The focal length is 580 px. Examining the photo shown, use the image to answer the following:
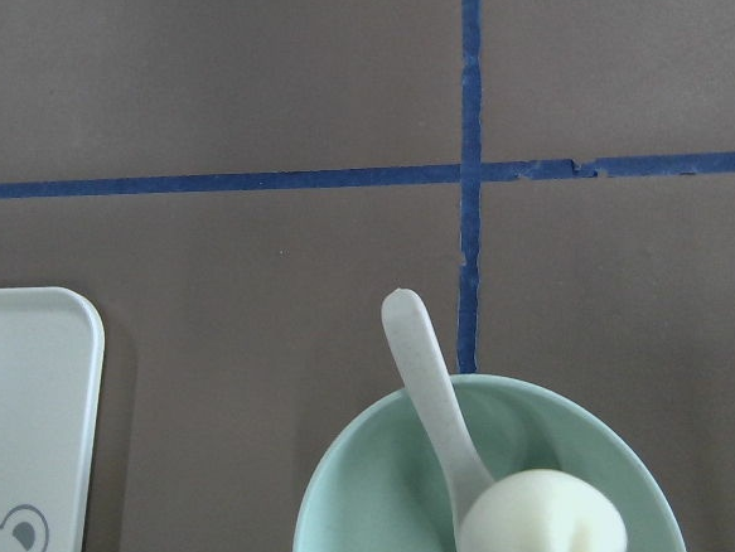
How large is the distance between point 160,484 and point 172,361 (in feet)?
0.21

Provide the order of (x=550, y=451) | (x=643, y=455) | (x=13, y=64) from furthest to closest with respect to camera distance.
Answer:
(x=13, y=64) → (x=643, y=455) → (x=550, y=451)

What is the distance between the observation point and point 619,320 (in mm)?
261

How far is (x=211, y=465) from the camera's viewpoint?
0.30 metres

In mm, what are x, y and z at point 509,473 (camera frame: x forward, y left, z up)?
(241, -59, -81)

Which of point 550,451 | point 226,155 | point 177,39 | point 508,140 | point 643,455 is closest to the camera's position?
point 550,451

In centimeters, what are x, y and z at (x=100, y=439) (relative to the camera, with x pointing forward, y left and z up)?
(31.7, 14.4, -8.8)

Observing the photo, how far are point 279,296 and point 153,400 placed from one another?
0.09m

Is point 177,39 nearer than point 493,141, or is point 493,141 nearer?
point 493,141

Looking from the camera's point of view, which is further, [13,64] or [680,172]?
[13,64]

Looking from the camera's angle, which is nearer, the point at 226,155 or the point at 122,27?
the point at 226,155

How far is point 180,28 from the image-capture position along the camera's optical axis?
357mm

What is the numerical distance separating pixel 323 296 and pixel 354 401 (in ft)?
0.18

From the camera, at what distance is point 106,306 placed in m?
0.33

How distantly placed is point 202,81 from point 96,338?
160 millimetres

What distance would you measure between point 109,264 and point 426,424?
218 mm

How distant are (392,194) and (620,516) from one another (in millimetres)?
175

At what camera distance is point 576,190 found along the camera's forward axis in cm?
27.6

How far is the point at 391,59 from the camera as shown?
315 millimetres

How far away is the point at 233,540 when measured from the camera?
0.945 ft

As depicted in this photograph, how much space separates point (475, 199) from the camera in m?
0.29

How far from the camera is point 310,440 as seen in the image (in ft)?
0.94

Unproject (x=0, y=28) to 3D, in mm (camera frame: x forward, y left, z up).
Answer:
(399, 253, 171)
